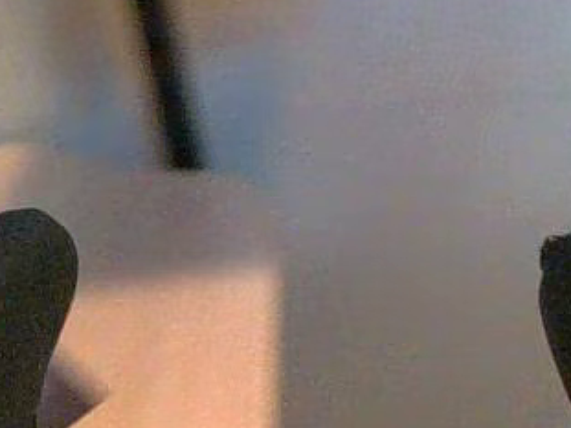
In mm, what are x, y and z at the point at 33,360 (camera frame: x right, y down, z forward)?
(-29, 17, 85)

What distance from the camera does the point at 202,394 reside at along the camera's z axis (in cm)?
27.4

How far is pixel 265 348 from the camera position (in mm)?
289

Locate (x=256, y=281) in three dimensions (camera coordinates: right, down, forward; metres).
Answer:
(-0.012, 0.029, 0.317)

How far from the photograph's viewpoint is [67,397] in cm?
27.4

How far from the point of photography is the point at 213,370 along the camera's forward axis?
0.923ft

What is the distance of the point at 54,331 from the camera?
94 millimetres

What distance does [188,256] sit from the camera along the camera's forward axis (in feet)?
1.081

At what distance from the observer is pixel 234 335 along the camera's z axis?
0.294m

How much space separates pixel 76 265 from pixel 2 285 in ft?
0.083

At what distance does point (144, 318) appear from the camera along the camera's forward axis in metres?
0.302

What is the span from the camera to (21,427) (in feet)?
0.267

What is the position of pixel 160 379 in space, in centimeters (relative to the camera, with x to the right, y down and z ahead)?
(-4.6, 6.2, 27.9)
